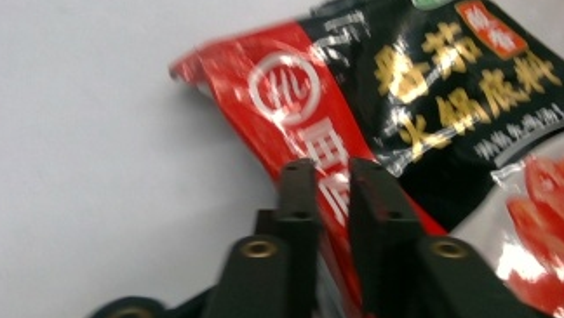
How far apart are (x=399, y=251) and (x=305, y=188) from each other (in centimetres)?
2.6

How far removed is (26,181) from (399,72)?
0.508 ft

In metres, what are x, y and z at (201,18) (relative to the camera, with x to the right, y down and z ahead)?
(-0.043, -0.076, 0.206)

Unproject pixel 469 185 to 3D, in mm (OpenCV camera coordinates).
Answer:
(60, 8, 118)

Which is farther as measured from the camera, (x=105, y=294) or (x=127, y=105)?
(x=127, y=105)

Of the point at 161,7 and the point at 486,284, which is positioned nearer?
the point at 486,284

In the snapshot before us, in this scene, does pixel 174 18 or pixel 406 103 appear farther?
pixel 174 18

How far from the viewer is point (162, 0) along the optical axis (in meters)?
0.212

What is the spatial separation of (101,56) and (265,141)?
0.394 feet

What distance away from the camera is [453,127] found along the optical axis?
0.133m

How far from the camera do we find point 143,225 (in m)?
0.145

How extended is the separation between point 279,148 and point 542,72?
0.111 meters

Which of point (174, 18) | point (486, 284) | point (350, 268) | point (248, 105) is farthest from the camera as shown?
point (174, 18)

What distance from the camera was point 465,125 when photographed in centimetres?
13.1

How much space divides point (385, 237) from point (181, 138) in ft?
0.375

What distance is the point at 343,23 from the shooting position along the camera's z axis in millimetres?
153

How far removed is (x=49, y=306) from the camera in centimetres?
12.9

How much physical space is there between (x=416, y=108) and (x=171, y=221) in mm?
103

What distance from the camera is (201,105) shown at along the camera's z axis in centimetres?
17.5

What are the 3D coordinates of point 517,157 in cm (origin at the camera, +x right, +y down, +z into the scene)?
(7.8, -0.1, 12.2)

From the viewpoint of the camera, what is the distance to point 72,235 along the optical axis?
142 mm

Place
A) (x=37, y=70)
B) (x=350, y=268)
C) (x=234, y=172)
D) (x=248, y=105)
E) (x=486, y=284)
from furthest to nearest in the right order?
(x=37, y=70)
(x=234, y=172)
(x=248, y=105)
(x=350, y=268)
(x=486, y=284)

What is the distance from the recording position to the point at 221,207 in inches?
5.87
